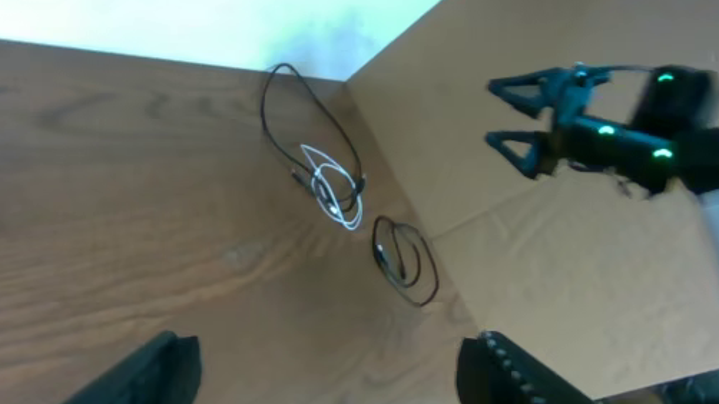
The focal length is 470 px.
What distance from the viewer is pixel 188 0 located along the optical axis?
0.580 m

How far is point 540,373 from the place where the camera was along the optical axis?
7.9 centimetres

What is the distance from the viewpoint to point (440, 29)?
0.951 metres

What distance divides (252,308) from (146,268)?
143mm

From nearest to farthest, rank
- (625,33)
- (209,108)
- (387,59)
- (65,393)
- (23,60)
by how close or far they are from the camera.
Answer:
(65,393), (23,60), (209,108), (625,33), (387,59)

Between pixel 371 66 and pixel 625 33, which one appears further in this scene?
pixel 371 66

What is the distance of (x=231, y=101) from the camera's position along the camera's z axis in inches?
28.92

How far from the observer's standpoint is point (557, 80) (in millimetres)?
524

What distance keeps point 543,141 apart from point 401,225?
0.427 meters

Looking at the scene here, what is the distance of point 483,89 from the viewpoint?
0.930 meters

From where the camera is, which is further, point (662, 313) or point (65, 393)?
point (662, 313)

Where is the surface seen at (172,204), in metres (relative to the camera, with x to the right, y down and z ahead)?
(-0.228, 0.002, 0.555)

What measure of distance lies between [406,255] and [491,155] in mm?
264

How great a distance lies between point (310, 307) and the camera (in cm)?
65.4

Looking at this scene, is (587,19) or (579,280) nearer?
(587,19)

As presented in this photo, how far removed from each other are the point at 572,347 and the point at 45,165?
3.044 feet

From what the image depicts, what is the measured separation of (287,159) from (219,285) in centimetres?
28.5

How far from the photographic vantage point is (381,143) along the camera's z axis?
106.2 cm

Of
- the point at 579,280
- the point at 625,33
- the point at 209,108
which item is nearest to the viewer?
the point at 209,108

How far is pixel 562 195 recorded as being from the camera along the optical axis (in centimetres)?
89.3

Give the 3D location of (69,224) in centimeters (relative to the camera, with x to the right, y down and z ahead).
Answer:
(-29.1, 2.2, 44.7)

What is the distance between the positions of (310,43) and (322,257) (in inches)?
15.64

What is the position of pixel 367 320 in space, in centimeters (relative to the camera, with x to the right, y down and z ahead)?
(1.1, 18.6, 73.9)
